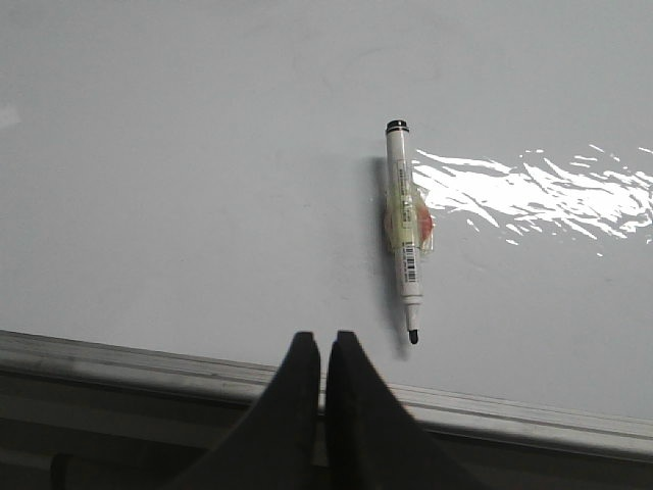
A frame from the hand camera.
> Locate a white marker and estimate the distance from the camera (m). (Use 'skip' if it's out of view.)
(405, 230), 0.296 m
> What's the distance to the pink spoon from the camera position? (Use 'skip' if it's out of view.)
skip
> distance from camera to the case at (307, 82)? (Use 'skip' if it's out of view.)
skip
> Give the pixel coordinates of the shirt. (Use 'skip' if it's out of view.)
skip
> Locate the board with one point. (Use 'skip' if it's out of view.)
(184, 184)
